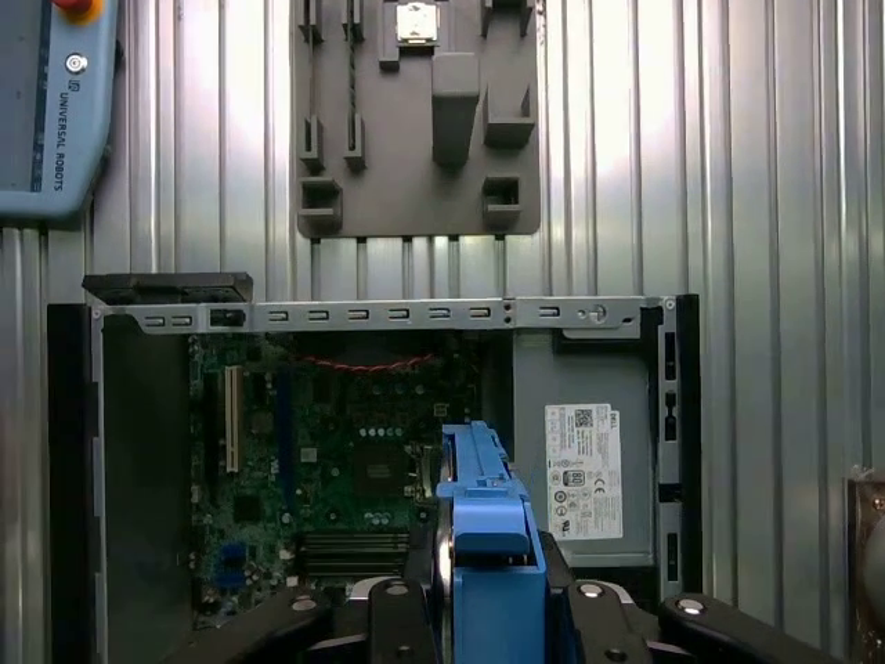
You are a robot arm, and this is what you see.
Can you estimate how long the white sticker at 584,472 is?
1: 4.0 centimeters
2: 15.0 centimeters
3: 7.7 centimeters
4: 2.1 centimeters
3
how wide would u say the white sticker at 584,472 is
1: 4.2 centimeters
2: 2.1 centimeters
1
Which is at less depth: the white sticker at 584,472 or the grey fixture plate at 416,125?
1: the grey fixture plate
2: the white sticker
2
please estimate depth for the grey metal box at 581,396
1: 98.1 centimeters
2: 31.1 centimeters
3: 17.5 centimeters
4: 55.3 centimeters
2
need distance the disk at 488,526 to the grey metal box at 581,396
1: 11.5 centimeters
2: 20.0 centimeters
2
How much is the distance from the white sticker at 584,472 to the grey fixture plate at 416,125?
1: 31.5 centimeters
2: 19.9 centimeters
1
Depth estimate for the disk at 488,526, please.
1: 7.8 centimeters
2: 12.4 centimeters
2
